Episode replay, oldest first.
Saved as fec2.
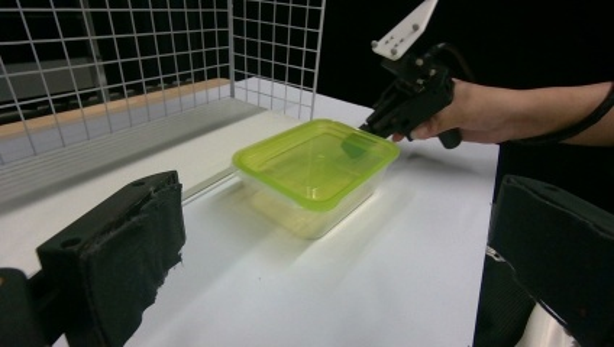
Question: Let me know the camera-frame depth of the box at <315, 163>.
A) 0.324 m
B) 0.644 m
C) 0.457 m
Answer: A

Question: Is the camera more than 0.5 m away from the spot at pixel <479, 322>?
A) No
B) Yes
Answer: A

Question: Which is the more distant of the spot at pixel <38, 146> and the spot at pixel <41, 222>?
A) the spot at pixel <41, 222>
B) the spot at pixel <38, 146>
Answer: B

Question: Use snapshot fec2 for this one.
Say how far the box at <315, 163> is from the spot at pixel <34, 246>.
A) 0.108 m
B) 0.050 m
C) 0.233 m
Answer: C

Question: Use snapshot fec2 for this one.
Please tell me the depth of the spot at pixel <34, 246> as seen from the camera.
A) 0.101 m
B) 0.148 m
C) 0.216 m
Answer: C

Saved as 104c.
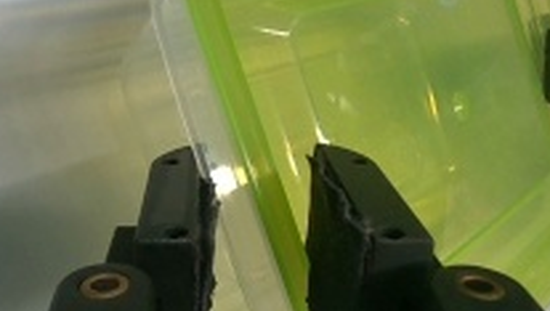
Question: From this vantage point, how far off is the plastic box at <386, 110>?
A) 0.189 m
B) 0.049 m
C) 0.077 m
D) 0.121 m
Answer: A

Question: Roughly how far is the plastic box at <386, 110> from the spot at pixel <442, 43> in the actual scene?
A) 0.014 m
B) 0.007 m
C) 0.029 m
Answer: C

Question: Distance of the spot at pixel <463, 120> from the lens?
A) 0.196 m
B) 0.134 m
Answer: A

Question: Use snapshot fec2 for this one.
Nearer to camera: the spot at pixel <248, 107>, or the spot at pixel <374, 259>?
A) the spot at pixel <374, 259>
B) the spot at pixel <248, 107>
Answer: A

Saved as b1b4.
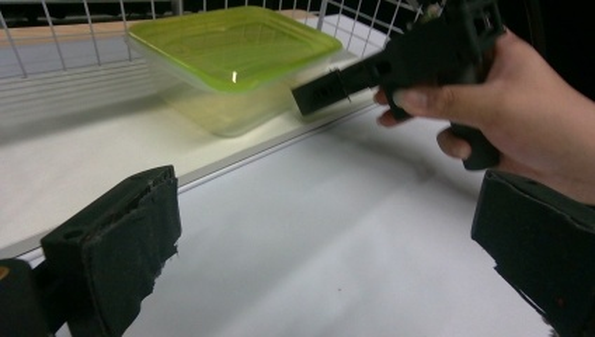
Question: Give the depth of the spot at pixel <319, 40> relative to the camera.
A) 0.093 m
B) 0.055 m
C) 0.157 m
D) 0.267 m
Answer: D

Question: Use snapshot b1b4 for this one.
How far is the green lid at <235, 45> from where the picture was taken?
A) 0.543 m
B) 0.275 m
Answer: B

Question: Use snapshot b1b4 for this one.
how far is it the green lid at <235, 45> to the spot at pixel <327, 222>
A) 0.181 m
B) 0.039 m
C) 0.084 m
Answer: A

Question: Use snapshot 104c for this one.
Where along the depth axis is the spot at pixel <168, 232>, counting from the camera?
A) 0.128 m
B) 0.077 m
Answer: B

